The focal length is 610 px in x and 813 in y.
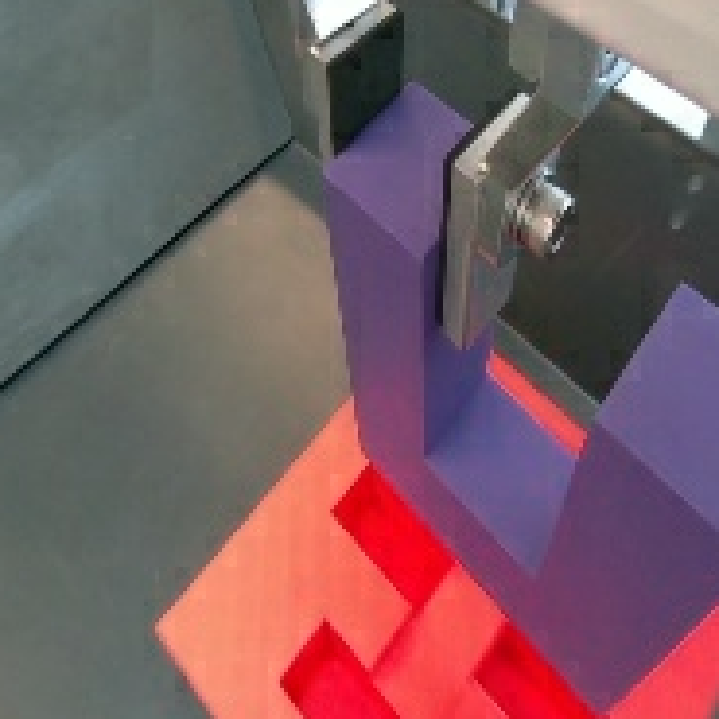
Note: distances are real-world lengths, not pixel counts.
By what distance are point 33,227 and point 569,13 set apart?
1.549 feet

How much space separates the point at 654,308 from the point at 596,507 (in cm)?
30.0

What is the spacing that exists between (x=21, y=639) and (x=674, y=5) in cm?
41.8

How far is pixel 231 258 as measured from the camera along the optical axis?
503mm

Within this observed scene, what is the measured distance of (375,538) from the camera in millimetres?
381

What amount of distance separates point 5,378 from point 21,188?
0.106 m

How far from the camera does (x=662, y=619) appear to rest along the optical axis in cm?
12.5

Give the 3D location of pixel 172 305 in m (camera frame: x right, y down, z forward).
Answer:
(-0.146, -0.032, 0.482)

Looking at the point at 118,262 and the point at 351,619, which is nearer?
the point at 351,619

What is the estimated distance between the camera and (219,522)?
399 mm

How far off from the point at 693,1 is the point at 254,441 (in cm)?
38.5

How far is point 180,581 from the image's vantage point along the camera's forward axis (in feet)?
1.255

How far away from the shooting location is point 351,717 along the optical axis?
334 mm

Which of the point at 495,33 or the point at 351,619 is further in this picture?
the point at 495,33

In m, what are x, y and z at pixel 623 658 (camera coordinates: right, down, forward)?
(0.066, 0.056, 0.147)

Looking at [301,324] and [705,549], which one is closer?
[705,549]

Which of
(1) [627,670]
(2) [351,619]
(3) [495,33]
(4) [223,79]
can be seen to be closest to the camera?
(1) [627,670]

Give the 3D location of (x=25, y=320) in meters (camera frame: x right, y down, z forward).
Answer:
(-0.247, -0.021, 0.455)

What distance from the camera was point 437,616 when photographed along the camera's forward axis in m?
0.323

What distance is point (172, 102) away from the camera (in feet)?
1.684

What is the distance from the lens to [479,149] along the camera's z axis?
11.5cm

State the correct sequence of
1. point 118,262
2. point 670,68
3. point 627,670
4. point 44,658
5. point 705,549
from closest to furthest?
1. point 670,68
2. point 705,549
3. point 627,670
4. point 44,658
5. point 118,262

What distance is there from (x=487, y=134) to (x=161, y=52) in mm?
463
